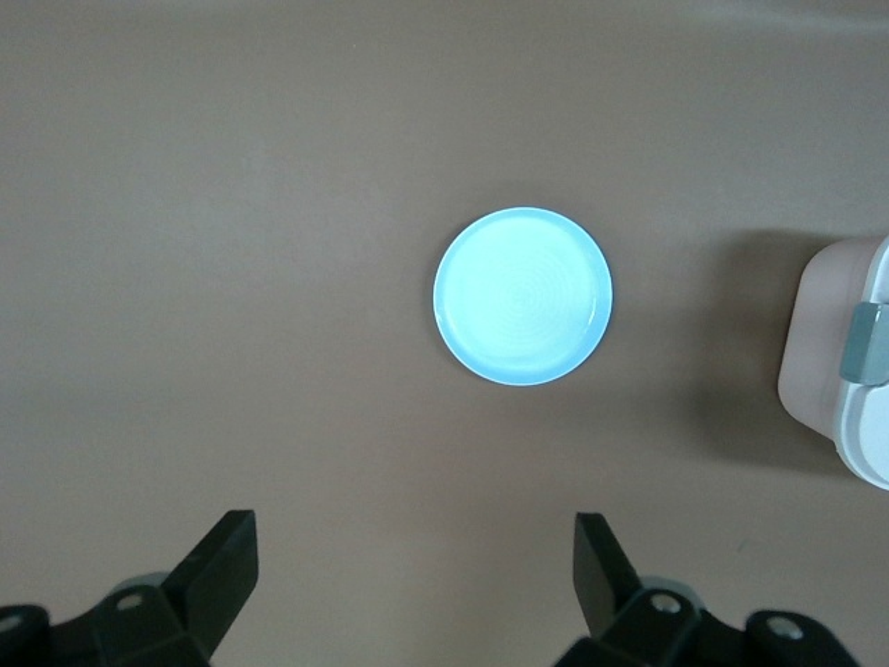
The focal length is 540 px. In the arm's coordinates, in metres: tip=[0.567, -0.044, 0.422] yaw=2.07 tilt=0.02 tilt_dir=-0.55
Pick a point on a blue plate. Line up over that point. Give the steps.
Blue plate: pixel (522, 281)
Where the gripper would land: (448, 357)
Offset right in the image ≈ 0.081 m
Offset up in the image ≈ 0.081 m
Image right, in the arm's axes = (cos(yaw), sin(yaw)) = (cos(2.07), sin(2.07)) = (-0.479, 0.878)
Image up, in the arm's axes = (-sin(yaw), cos(yaw)) = (-0.878, -0.479)
Move = offset right × image right + offset up × image up = 0.081 × (-0.479, 0.878) + 0.081 × (-0.878, -0.479) = (-0.110, 0.032) m
Goal = tip + move = (0.567, -0.044) + (-0.110, 0.032) = (0.457, -0.012) m
Distance to move = √((-0.110)² + 0.032²) = 0.115 m
Already lined up (within 0.02 m)? 0.115 ≥ 0.02, so no
